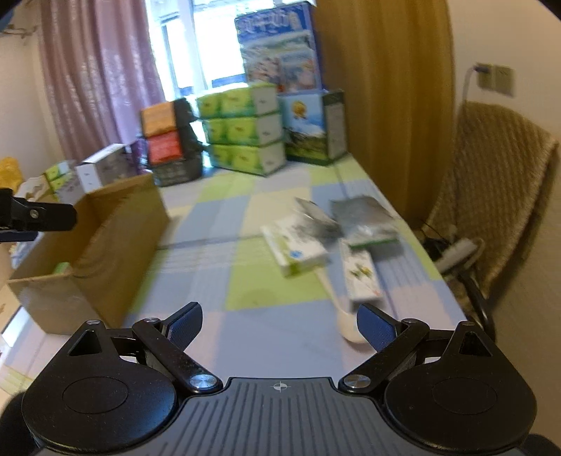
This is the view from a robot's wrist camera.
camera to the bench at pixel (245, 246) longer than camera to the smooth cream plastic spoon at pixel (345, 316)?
Yes
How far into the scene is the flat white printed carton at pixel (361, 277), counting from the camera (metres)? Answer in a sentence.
Seen from the camera, the flat white printed carton at pixel (361, 277) lies at a depth of 0.325 metres.
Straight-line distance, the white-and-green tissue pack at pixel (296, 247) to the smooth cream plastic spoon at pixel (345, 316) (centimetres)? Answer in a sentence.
Measured in 3D, the distance from the white-and-green tissue pack at pixel (296, 247) to the smooth cream plastic spoon at pixel (345, 316) is 13.6 centimetres.
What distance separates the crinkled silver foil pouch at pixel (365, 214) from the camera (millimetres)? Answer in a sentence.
The depth of the crinkled silver foil pouch at pixel (365, 214) is 391 millimetres.
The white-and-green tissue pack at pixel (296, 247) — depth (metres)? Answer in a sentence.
From the viewpoint of this photo, the white-and-green tissue pack at pixel (296, 247) is 0.401 metres away.
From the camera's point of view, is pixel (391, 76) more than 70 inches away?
No
